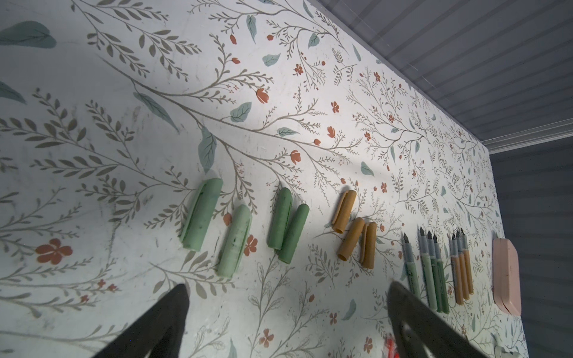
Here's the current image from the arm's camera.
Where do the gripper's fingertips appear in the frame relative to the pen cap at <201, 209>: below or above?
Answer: below
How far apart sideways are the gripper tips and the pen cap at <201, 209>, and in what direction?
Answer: 2.7 inches to the left
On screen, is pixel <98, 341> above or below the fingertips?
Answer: below
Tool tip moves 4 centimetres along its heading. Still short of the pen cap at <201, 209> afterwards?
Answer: yep
